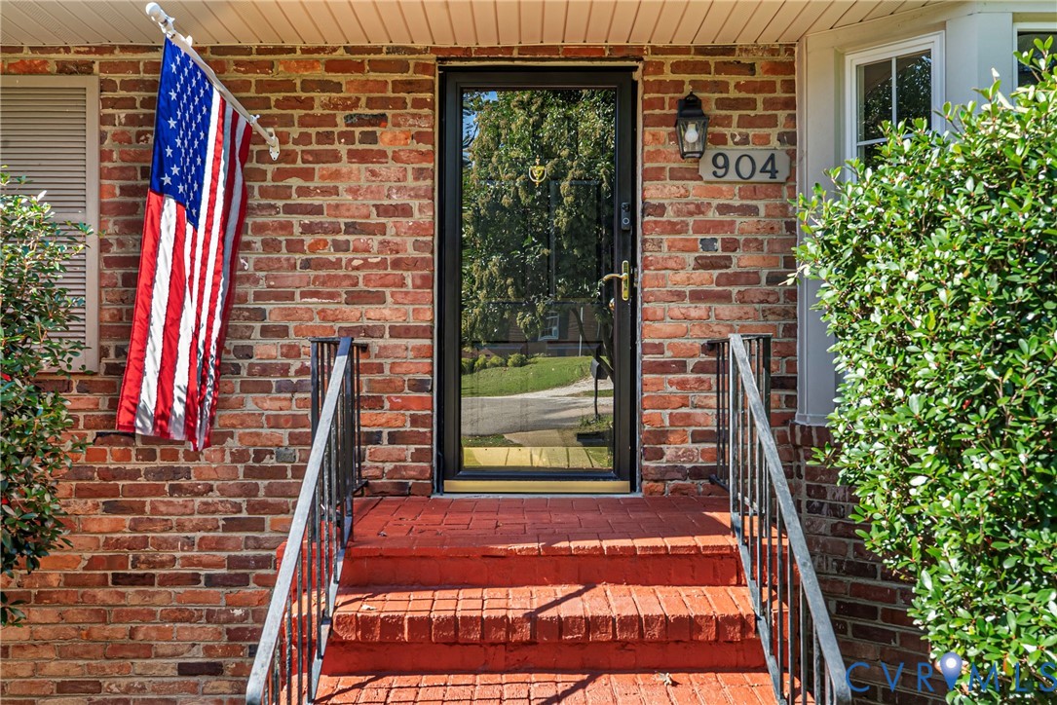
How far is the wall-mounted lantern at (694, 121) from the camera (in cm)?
471.5
